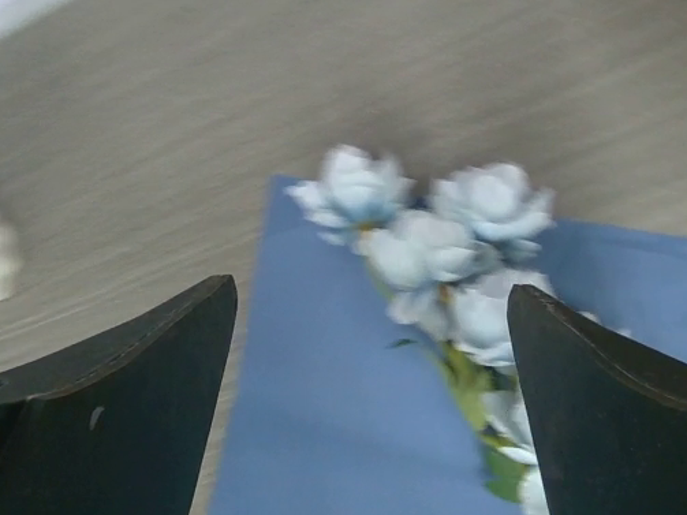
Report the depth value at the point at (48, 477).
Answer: 2.8 inches
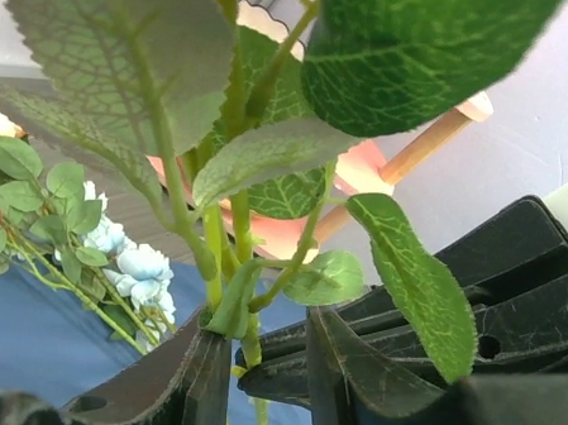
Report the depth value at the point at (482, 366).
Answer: 6.3 inches
